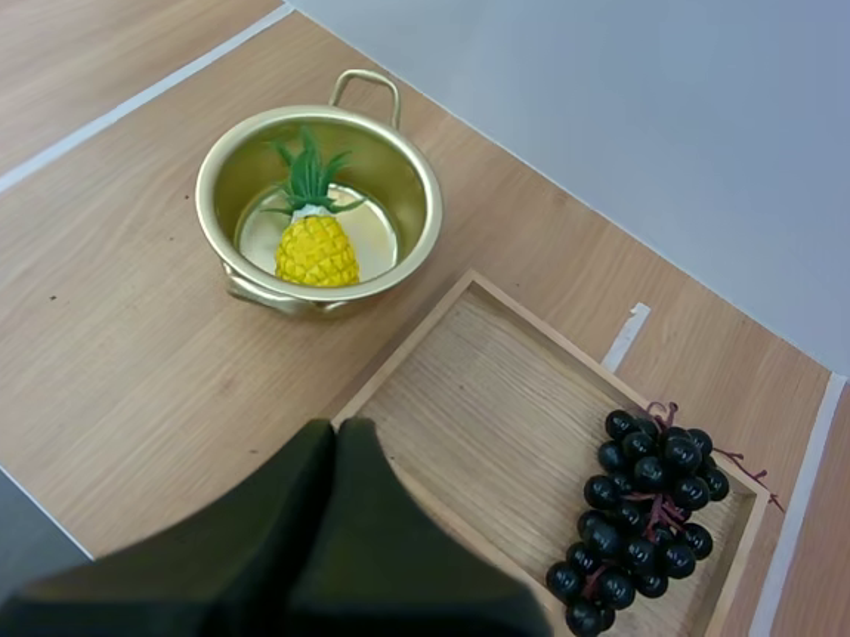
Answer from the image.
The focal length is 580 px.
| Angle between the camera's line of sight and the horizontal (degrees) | 62 |
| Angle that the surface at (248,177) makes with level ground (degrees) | 81 |
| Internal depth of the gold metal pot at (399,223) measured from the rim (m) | 0.066 |
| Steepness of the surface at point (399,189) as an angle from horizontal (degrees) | 83 |
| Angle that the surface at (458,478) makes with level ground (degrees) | 1 |
